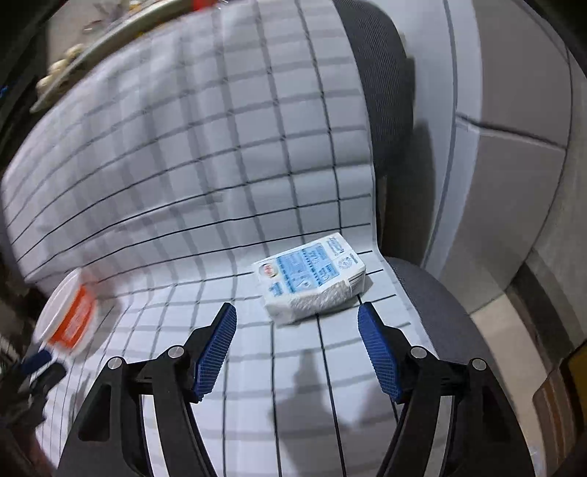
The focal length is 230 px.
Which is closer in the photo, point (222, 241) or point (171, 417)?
point (171, 417)

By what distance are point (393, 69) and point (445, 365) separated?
10.93 inches

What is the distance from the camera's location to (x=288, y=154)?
0.732ft

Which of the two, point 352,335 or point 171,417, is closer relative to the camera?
point 171,417

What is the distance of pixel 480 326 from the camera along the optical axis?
1.793 ft

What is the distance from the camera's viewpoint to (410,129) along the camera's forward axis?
0.226 metres

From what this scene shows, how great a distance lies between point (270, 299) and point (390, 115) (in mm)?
234

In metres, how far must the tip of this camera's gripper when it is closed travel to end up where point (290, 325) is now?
0.097

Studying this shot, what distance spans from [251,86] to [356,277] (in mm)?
225

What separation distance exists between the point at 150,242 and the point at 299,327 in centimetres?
22.7

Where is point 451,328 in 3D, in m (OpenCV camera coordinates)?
(0.150, 0.075, 0.170)

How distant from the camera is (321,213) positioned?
0.861 ft

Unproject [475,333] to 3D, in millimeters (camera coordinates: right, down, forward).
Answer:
(176, 82, 158)

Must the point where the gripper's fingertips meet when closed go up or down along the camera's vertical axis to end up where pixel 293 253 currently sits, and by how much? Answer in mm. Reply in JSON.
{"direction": "up", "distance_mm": 33}

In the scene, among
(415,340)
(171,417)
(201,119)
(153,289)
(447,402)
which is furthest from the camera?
(153,289)

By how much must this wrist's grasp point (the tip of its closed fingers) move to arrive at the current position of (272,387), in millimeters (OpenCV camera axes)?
(-21, 81, 38)

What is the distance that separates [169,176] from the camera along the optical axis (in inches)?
8.78

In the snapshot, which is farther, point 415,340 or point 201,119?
point 201,119

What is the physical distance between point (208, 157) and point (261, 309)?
176 millimetres

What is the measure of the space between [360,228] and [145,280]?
1.071ft

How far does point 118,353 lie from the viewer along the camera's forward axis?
0.193 meters

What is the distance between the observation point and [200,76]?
0.175m

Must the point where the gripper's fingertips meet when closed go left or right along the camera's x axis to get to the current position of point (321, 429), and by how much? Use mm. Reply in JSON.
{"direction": "right", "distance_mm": 19}

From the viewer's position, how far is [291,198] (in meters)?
0.249

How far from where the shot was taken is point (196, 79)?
0.577ft

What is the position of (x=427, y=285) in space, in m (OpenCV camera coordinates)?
(0.144, 0.039, 0.216)

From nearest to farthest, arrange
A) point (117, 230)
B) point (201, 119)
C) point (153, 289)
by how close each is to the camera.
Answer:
1. point (201, 119)
2. point (117, 230)
3. point (153, 289)
